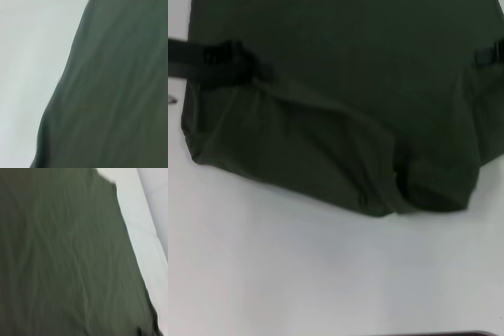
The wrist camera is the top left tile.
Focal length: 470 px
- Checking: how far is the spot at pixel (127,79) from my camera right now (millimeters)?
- 496 mm
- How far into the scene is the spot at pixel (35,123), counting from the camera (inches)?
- 23.9 in
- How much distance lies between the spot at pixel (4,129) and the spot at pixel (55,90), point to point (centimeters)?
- 11.8 cm
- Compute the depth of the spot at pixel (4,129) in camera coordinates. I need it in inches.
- 26.1 in
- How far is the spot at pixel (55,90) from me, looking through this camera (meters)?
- 0.589 m
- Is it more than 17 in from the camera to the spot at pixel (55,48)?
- yes
